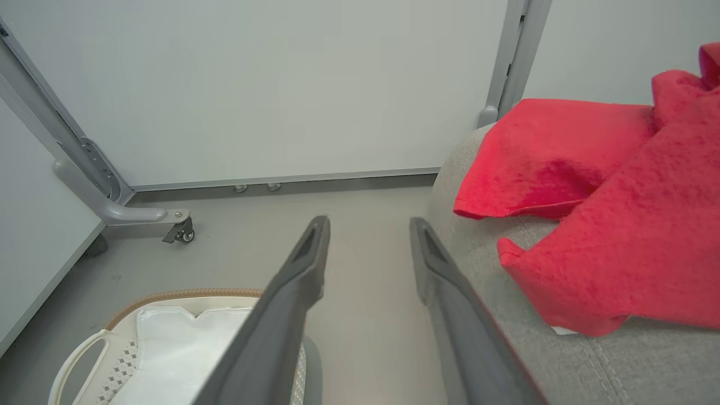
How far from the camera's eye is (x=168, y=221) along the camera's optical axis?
655mm

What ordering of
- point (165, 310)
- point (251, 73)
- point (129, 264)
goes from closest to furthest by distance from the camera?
1. point (165, 310)
2. point (251, 73)
3. point (129, 264)

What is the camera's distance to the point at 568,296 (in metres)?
0.166

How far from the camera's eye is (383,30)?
511 mm

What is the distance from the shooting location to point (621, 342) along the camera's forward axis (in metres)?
0.160

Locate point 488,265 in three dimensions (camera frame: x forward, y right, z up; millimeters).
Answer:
(257, 120, -60)

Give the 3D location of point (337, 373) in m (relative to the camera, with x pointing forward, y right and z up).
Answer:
(0.455, -0.037, -0.285)

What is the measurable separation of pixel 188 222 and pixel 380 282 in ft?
1.608

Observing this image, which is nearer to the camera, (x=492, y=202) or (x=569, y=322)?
(x=569, y=322)

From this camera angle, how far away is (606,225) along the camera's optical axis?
17.0cm

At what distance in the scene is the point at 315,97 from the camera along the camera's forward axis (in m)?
0.595

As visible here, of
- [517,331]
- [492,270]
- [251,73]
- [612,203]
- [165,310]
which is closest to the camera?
[612,203]

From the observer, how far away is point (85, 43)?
20.10 inches

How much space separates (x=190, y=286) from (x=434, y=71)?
69.3 centimetres

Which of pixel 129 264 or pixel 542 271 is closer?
pixel 542 271

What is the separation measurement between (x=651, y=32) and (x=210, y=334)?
976 mm

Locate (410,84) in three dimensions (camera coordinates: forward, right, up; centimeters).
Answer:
(58.0, 10.6, 24.6)

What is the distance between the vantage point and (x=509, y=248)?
20.2 centimetres

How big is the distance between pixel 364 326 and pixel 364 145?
40.4cm

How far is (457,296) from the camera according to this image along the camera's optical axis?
75 mm

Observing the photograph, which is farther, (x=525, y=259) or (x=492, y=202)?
(x=492, y=202)

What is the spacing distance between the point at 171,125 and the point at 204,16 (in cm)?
26.6

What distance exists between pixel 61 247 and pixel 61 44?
16.33 inches
